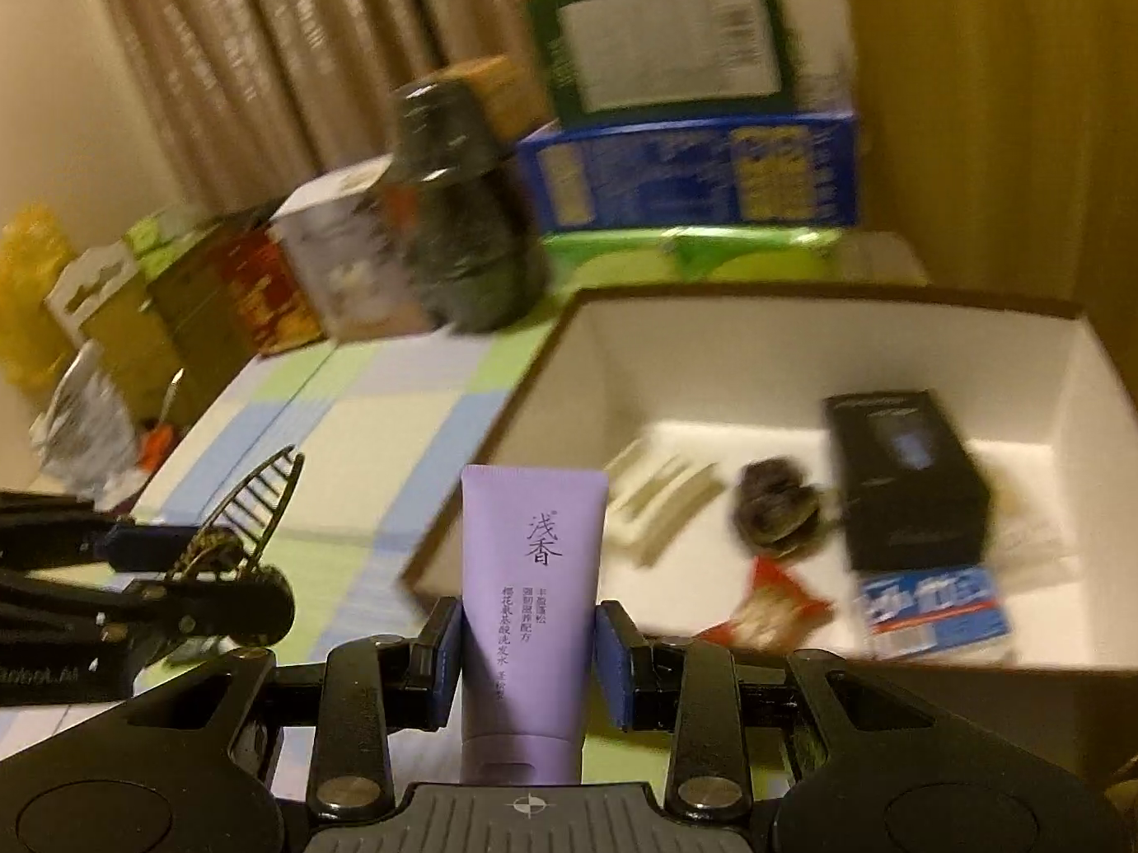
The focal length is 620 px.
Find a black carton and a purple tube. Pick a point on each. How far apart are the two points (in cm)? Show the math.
Black carton: pixel (911, 489), depth ≈ 25.4 cm
Purple tube: pixel (531, 527), depth ≈ 12.8 cm
Difference across the image ≈ 18.3 cm
Depth difference = 25.4 - 12.8 = 12.6 cm
Distance = sqrt(difference across the image^2 + depth difference^2) = sqrt(18.3^2 + 12.6^2) = 22.2 cm
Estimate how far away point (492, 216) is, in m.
0.539
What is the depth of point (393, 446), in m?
0.524
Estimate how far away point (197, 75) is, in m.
1.407
